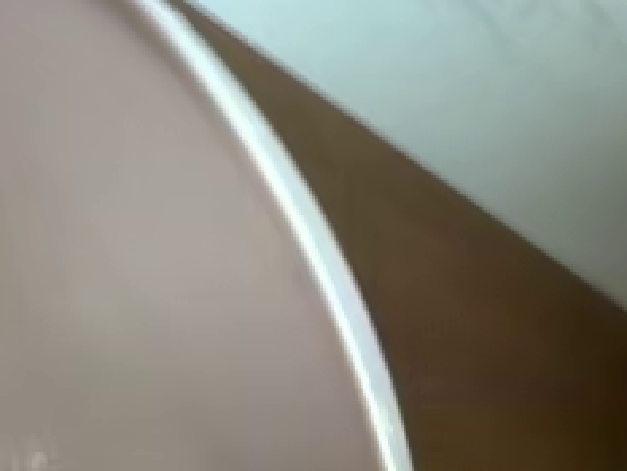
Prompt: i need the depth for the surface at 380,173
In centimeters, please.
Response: about 67.6 centimeters

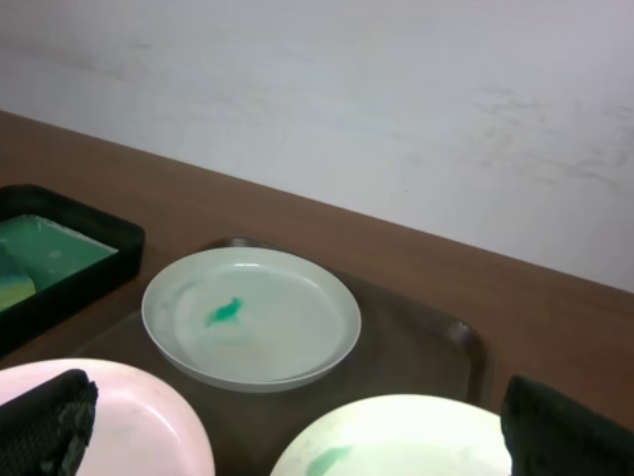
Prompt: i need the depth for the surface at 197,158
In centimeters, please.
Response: about 70.0 centimeters

